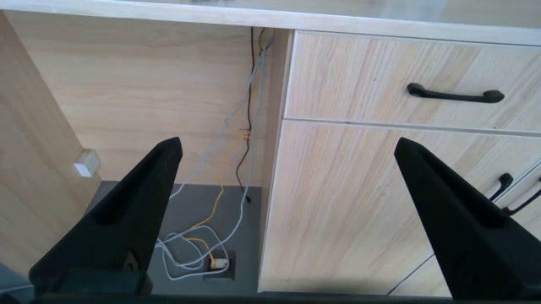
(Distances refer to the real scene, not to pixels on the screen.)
Input: How far apart, point to point, are the spot at <14, 109> and the spot at <337, 65>?
Output: 96.0cm.
Input: From where this photo was taken, how far away is the spot at <154, 57>?
Output: 84.3cm.
Input: From where this photo was taken, how far away is the spot at <357, 230>?
Output: 60.6cm.
Input: Compute the depth of the spot at <257, 151> in camera coordinates.
Output: 112.8cm.
Input: Would you say the spot at <218, 194> or the spot at <337, 65> is farther from the camera?
Output: The spot at <218, 194>.
Input: Which is nearer to us in this shot, the spot at <14, 109> or the spot at <86, 133>?
Output: The spot at <14, 109>.
